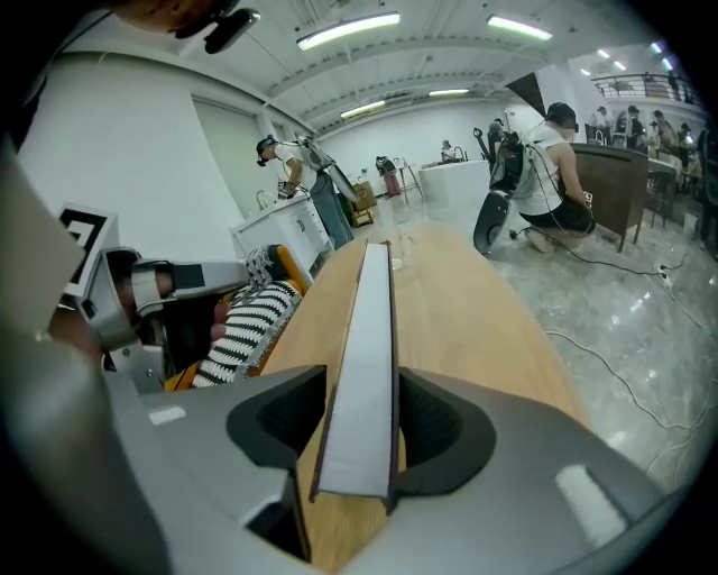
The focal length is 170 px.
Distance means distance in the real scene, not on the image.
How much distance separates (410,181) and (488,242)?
3.879 metres

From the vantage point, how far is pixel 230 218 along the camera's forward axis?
4.047 feet

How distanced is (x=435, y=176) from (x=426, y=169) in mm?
435

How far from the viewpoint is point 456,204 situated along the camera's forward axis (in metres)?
2.240

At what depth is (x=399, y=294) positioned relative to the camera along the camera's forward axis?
352mm

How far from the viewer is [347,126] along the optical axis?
380.4 cm

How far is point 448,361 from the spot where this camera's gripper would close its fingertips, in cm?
16.6

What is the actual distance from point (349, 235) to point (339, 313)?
4.988ft

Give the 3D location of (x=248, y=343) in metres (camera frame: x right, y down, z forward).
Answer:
(-0.411, 0.213, 0.537)

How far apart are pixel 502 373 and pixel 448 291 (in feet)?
0.574

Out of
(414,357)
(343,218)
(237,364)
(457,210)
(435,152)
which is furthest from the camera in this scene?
(435,152)

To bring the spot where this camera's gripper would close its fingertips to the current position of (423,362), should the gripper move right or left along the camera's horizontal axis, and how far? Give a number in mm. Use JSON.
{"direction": "right", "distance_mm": 92}

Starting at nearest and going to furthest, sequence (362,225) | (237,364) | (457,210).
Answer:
(237,364)
(457,210)
(362,225)

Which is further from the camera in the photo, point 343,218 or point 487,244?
point 343,218

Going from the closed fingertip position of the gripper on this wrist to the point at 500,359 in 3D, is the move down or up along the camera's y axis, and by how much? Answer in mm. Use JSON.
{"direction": "down", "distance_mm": 44}

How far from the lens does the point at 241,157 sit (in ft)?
5.429

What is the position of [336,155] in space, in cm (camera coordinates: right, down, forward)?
(-76.9, -374.3, 429.0)

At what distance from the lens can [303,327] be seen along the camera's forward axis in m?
0.373

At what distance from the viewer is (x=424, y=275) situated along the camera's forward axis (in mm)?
374

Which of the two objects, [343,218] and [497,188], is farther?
[343,218]

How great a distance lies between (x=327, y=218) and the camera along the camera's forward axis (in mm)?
1567

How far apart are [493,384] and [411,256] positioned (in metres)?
0.362

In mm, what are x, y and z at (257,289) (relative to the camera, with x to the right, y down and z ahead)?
(-579, 27, 863)

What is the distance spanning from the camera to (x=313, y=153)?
122.6 centimetres

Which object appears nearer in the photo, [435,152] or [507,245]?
[507,245]

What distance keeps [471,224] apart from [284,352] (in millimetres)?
1961

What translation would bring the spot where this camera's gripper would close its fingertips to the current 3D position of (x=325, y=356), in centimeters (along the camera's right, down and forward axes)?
(-5.7, 7.4, 17.8)
